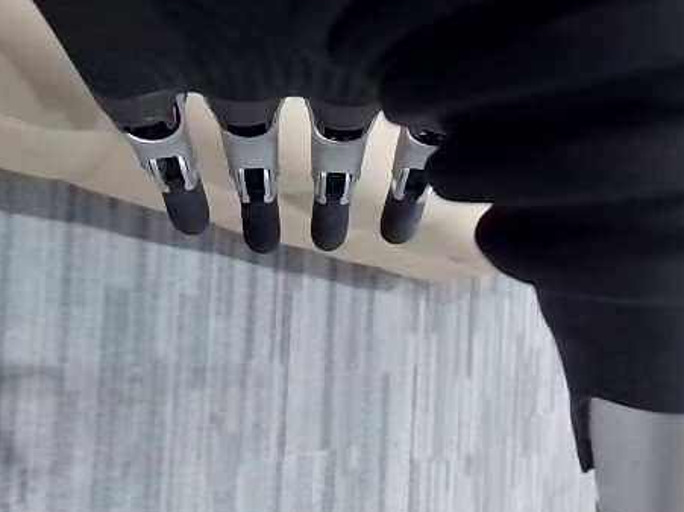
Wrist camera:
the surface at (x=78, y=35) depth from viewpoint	7.5 centimeters
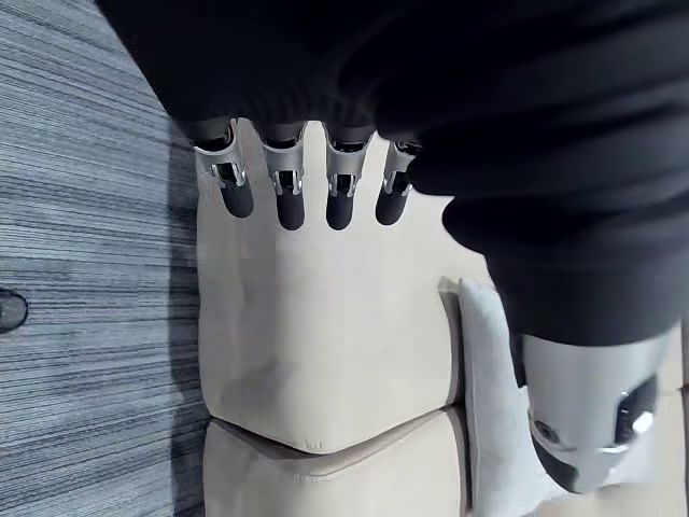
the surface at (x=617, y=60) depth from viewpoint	4.3 centimeters
